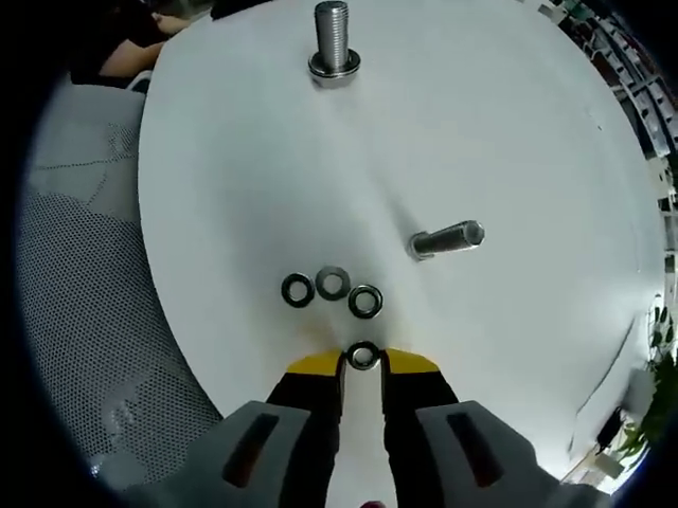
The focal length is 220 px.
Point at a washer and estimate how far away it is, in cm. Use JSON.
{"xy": [331, 270], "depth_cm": 13.1}
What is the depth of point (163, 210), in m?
0.133
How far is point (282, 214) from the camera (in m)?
0.132
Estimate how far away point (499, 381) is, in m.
0.129
